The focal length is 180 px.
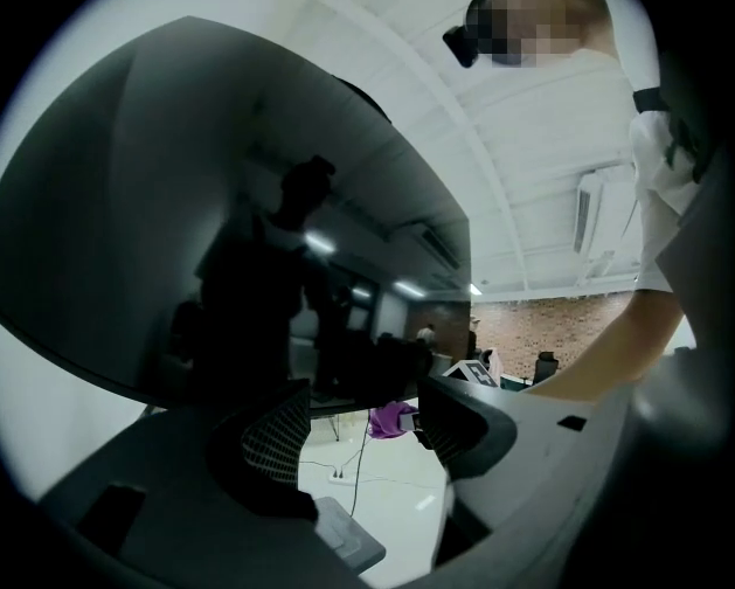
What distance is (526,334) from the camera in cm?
335.9

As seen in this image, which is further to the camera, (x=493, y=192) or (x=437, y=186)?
(x=493, y=192)

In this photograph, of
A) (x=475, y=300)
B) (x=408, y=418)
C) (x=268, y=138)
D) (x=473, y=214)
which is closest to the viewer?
(x=268, y=138)

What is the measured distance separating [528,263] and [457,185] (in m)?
2.501

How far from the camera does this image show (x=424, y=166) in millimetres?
483

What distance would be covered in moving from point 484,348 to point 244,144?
5.354 m

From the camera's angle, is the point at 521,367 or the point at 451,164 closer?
the point at 451,164

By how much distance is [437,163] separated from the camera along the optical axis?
1508mm

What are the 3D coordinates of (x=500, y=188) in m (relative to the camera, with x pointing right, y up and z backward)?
(1.454, 1.147, -1.477)

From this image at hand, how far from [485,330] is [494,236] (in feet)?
9.608

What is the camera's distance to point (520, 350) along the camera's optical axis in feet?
11.026

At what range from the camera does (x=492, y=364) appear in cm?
153.6

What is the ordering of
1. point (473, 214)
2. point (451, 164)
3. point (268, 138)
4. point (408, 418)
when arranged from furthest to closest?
point (473, 214)
point (451, 164)
point (408, 418)
point (268, 138)

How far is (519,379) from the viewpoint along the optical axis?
117.72 inches

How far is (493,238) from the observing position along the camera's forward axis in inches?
93.81

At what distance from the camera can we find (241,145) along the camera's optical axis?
0.161m

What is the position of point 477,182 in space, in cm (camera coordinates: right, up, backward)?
(124.0, 125.3, -159.8)

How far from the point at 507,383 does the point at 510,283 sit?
2296mm

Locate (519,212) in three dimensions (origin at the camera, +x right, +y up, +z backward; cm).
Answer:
(202.4, 108.7, -178.8)

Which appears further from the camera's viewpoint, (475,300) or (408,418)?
(475,300)

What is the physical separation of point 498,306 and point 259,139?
5438mm

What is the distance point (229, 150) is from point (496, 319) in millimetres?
5398

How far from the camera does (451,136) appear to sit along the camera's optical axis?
3.884 ft
